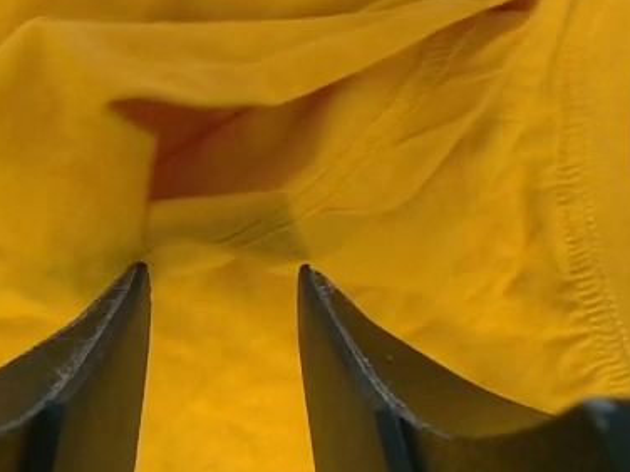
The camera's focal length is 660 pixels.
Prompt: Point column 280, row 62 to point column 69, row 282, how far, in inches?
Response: 2.9 in

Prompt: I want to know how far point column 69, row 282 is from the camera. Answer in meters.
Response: 0.157 m

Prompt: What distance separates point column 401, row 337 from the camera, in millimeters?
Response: 210 mm

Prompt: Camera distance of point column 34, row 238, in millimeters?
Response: 147 mm

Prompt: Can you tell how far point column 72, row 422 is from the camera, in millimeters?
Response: 76 mm

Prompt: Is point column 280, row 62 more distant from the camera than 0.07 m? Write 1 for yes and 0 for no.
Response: 1

